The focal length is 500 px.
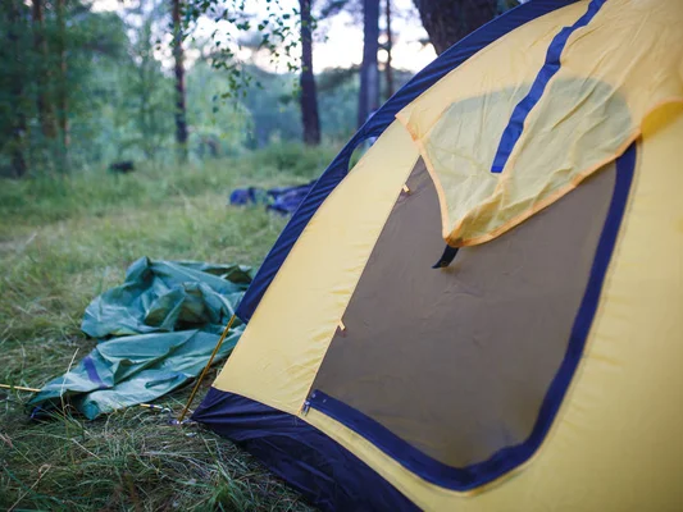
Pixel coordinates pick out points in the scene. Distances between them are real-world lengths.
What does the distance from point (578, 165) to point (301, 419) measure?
124cm

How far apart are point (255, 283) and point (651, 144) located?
1.52 meters

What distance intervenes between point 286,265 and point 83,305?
7.03 feet

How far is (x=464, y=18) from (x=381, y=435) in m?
2.41

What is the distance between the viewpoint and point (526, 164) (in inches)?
58.5

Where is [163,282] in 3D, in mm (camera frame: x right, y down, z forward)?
(-1252, 185, 3540)

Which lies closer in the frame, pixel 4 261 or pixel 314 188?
pixel 314 188

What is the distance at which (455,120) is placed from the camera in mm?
1723

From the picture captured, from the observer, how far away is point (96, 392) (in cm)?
236

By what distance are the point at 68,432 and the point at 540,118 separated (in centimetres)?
215

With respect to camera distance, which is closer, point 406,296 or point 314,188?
point 406,296

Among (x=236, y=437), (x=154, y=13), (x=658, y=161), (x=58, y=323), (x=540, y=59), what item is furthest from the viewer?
(x=154, y=13)

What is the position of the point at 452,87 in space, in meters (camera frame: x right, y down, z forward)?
(0.40, -0.61, 1.81)

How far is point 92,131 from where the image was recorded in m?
9.82

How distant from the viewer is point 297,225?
2128 millimetres

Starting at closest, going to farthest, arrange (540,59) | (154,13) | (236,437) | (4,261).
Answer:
(540,59), (236,437), (4,261), (154,13)

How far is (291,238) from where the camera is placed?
83.9 inches

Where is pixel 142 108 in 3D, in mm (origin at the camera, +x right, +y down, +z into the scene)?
(-4019, -2995, 10196)

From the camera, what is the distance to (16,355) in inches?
114

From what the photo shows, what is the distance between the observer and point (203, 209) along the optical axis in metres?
6.62

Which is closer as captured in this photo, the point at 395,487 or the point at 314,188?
the point at 395,487

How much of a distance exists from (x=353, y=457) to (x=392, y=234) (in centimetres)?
76

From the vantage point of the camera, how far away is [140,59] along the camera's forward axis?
10.6 m
